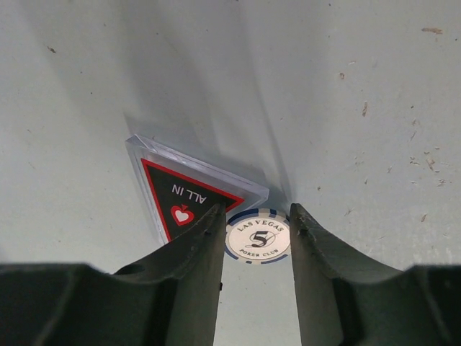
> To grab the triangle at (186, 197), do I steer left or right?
left
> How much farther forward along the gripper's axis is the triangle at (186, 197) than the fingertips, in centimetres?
approximately 0.8 centimetres
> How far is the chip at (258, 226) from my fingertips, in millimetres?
approximately 9 millimetres
